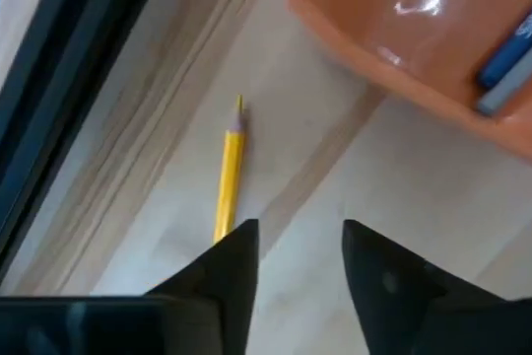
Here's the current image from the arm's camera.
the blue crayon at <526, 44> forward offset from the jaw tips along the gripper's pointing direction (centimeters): 3
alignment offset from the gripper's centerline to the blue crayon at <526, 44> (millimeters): 82 to the right and 63 up
